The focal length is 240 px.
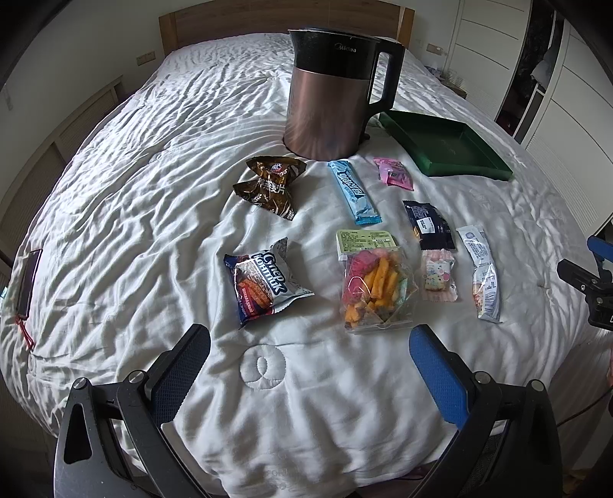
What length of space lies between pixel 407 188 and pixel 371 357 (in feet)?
0.875

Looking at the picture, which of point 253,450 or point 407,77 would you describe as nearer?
point 253,450

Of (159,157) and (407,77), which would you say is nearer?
(159,157)

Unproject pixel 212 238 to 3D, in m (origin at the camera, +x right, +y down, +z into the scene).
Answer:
(-0.118, -0.025, 0.275)

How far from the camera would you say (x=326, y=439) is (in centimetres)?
17.0

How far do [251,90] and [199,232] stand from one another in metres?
0.544

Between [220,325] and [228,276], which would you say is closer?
[220,325]

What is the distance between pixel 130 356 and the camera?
188 mm

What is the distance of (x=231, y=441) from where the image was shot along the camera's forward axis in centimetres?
16.1

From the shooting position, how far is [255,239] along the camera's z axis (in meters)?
0.277

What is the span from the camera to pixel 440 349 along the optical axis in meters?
0.083

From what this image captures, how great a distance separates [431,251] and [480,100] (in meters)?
1.919

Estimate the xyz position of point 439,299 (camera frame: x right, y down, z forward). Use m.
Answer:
(0.155, 0.049, 0.245)

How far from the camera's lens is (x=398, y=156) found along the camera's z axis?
0.393 meters

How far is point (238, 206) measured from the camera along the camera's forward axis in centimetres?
29.9

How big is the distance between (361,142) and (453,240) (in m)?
0.267

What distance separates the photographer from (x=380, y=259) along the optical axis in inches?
8.88

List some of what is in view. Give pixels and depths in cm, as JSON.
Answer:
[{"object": "black packet", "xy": [429, 226], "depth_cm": 28.4}, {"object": "kettle", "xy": [333, 96], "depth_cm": 29.5}, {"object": "green tray", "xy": [452, 153], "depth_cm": 42.9}]
